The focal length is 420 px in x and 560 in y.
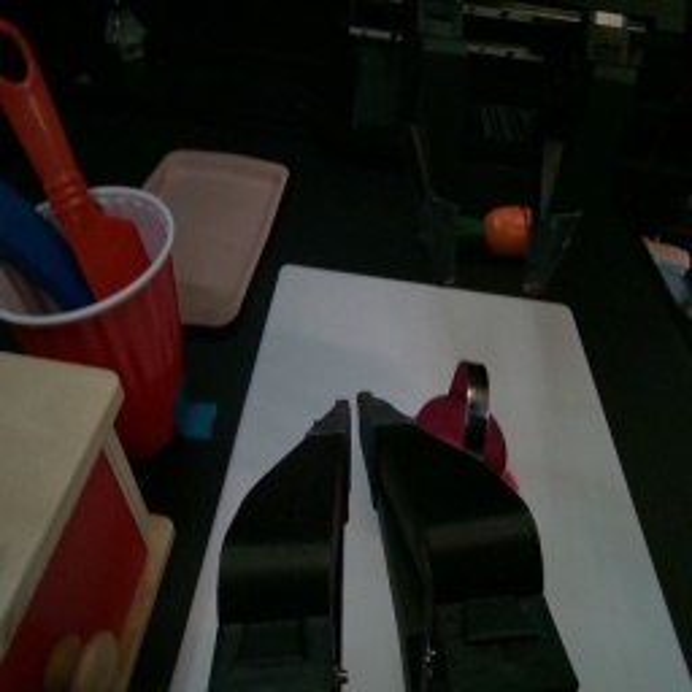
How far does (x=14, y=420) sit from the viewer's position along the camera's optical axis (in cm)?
16.4

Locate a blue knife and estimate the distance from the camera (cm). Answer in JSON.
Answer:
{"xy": [25, 244], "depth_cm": 22.0}

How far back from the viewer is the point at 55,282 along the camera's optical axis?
231 mm

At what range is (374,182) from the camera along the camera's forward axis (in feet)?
1.612

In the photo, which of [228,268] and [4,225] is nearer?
[4,225]

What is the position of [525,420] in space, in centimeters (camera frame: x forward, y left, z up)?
(31.2, -13.3, -4.1)

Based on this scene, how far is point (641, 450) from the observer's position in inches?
11.93

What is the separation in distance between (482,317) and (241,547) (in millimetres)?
333

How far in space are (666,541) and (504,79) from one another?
556 mm

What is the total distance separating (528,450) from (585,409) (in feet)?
0.201

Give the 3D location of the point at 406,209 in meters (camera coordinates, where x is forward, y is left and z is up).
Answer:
(0.463, -0.067, 0.113)

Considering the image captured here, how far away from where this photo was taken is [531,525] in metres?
0.074

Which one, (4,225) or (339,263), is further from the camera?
(339,263)

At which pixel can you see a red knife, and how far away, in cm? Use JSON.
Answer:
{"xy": [60, 163], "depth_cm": 23.2}

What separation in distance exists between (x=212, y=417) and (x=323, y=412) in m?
0.079

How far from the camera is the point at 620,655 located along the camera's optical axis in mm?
226

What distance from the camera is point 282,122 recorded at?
0.556 m

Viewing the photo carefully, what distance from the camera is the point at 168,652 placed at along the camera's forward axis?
21.6 cm
